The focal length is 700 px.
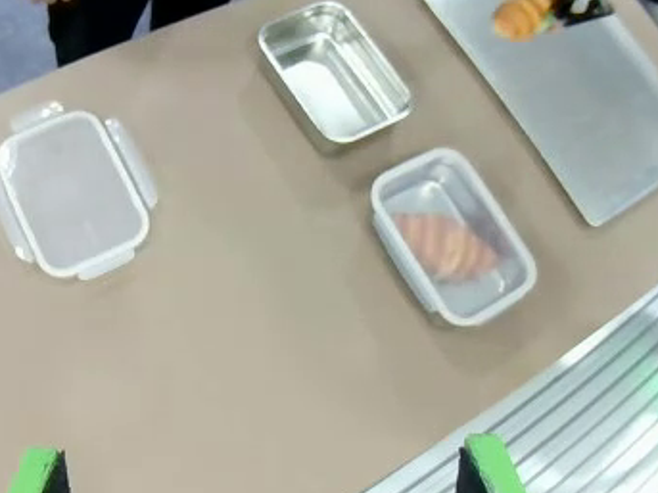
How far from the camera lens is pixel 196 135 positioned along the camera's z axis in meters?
0.79

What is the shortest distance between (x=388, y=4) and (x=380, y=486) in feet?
2.10

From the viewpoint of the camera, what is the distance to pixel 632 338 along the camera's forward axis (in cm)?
98.0

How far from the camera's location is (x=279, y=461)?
68.1 cm

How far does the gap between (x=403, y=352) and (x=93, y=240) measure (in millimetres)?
358

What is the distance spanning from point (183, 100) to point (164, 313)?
0.863ft

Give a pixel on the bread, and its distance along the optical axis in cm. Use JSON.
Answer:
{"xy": [522, 12], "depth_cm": 73.2}

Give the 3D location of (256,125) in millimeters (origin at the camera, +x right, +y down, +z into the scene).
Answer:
(-85, -144, 814)

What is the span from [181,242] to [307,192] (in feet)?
0.52

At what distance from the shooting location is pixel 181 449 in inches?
26.16

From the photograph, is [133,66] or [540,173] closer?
[133,66]

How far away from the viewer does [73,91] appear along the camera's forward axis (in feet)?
2.56

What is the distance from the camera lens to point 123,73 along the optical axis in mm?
804

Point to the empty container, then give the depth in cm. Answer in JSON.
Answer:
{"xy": [338, 70], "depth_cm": 86.8}

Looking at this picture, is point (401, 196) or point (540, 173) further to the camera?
point (540, 173)

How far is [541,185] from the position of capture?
874 millimetres

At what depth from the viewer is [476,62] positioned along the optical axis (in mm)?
916

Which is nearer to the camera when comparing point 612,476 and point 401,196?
point 401,196

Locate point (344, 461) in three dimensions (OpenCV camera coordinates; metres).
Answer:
(0.018, 0.221, 0.695)
